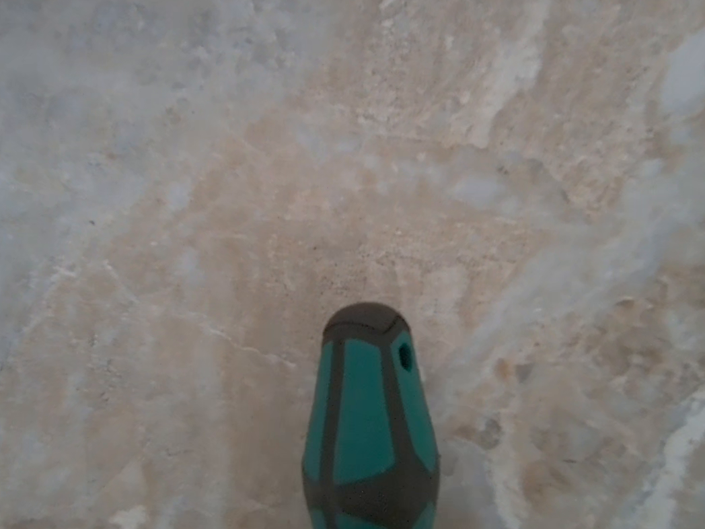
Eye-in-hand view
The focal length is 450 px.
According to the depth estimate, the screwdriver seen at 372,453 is 7.4 centimetres from the camera.
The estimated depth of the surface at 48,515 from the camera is 10.2 centimetres.
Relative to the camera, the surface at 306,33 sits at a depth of 12.8 centimetres.
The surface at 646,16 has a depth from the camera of 12.1 centimetres.
